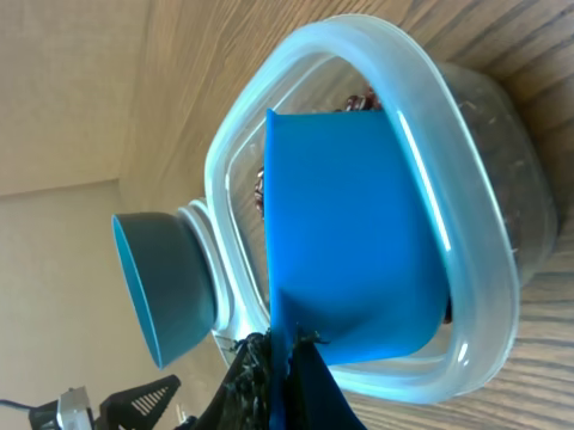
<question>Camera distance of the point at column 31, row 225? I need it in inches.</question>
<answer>41</answer>
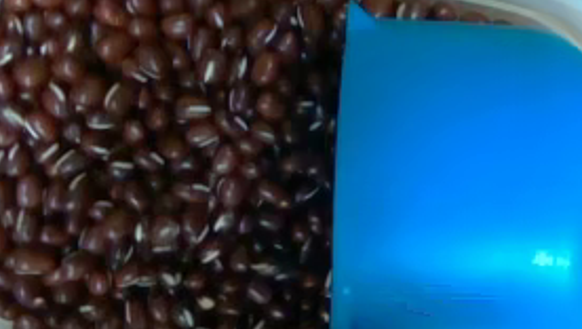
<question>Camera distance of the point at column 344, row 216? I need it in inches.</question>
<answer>4</answer>
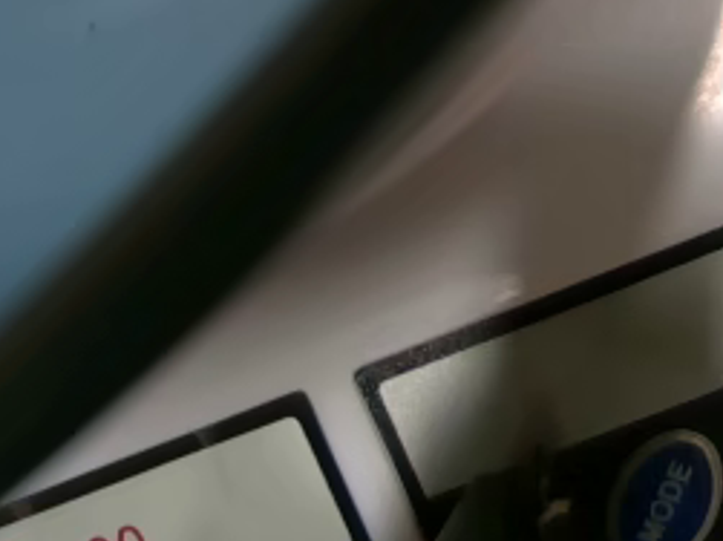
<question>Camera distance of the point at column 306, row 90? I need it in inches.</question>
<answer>4</answer>
